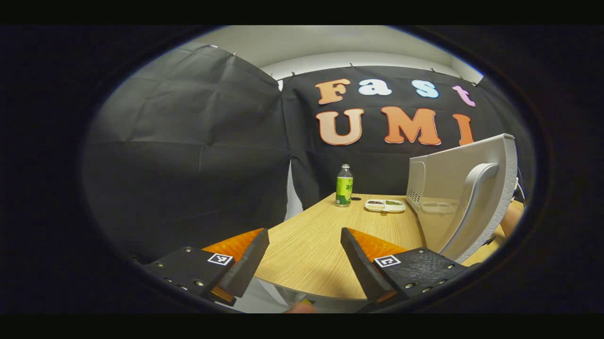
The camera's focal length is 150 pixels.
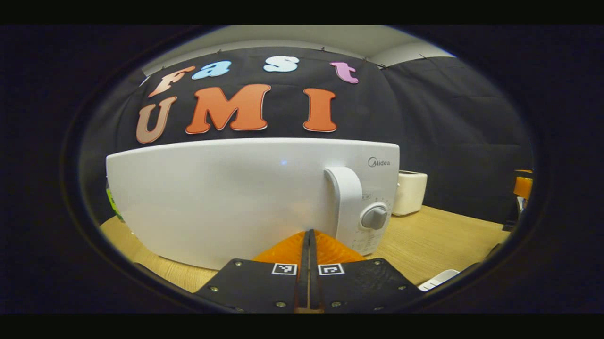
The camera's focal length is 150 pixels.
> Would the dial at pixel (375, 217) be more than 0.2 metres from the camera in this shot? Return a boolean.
False
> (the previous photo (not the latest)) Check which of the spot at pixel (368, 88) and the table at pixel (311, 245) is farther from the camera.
The spot at pixel (368, 88).
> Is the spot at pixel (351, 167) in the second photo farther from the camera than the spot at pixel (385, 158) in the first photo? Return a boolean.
False
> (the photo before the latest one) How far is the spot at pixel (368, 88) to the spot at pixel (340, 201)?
0.925 metres.
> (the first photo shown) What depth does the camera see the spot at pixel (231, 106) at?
0.722 metres.
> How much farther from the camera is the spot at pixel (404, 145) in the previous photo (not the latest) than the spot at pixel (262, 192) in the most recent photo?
0.629 metres.
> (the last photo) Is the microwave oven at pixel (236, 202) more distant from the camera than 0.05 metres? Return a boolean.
True
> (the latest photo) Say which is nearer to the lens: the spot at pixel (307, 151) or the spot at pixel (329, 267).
The spot at pixel (329, 267).
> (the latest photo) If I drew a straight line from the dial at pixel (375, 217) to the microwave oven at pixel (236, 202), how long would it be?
0.149 metres.
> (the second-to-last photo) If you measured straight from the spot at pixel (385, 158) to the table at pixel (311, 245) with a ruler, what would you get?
0.773 metres.
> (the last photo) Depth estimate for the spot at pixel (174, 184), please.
0.108 metres.
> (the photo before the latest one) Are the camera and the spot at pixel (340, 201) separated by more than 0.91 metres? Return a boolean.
False
